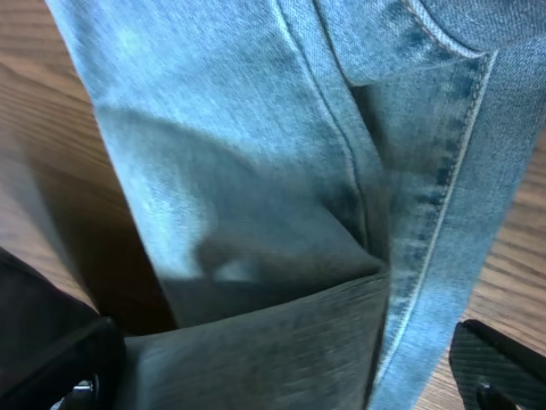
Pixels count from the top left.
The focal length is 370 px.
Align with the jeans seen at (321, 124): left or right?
Right

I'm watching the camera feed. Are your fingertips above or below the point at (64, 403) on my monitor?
Above

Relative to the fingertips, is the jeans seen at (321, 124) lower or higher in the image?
Higher

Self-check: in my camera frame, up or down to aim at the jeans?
Up

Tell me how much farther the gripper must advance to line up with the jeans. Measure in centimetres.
Roughly 7 cm

